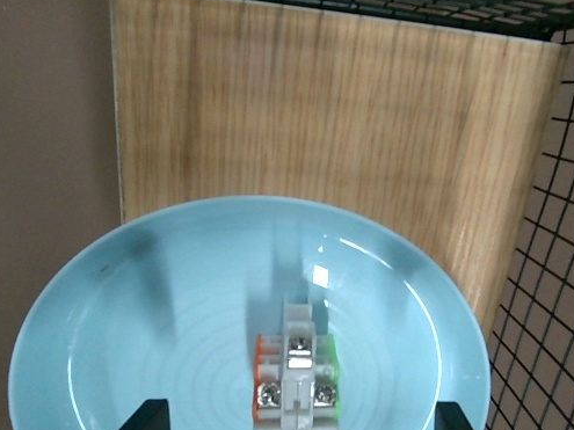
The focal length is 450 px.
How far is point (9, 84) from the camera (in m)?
0.281
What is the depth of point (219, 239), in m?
0.162
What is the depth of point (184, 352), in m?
0.184
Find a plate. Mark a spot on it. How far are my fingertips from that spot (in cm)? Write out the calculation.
Where the fingertips would meet: pixel (302, 426), depth ≈ 16.4 cm
Plate: pixel (155, 314), depth ≈ 17.5 cm
Ahead = object depth − fingertip depth = 17.5 − 16.4 = 1.1 cm
Right of the fingertips ≈ -5.8 cm
Down from the fingertips ≈ -3.9 cm
Distance = √(ahead² + right² + down²) = √(1.1² + (-5.8)² + (-3.9)²) = 7.1 cm
